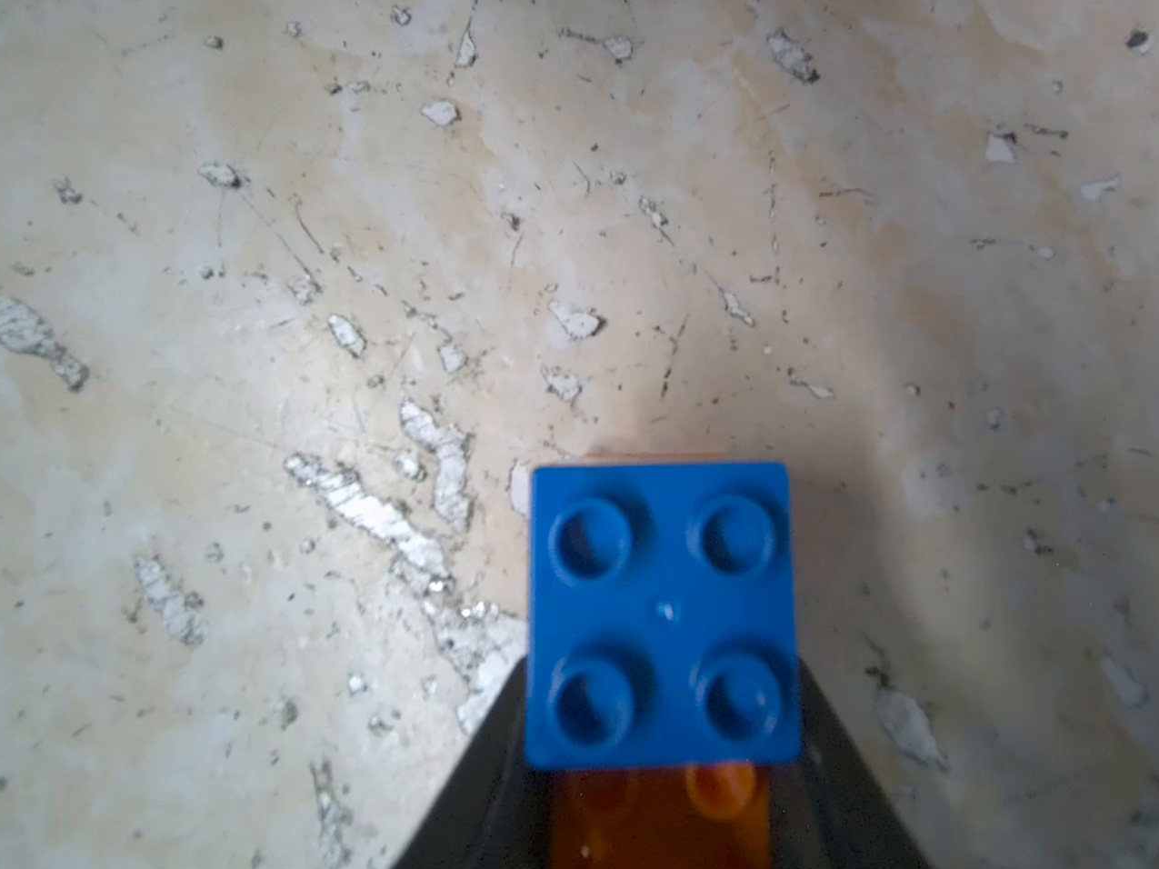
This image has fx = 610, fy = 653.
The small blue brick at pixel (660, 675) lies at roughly 6.5 cm from the camera.
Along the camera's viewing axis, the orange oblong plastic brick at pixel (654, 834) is 7.1 cm out.
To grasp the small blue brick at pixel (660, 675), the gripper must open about 2.9 cm.
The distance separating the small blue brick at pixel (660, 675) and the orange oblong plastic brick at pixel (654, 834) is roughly 2.1 cm.
